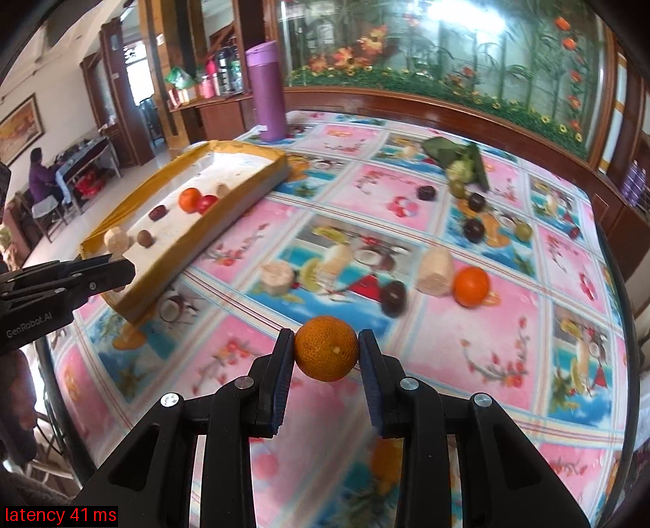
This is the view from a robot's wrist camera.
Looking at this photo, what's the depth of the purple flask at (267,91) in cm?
38.6 centimeters
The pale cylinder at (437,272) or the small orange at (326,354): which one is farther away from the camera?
the pale cylinder
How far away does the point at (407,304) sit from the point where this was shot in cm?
20.0 centimeters
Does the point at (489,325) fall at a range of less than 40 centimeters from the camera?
yes
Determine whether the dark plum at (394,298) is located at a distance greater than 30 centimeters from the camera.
no
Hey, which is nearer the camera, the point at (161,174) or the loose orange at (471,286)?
the loose orange at (471,286)
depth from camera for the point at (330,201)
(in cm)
30.0 centimeters
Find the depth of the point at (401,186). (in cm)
31.9 centimeters
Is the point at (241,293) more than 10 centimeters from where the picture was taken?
yes
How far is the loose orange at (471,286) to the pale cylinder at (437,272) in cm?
3.2 centimeters
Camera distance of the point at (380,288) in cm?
21.2 centimeters
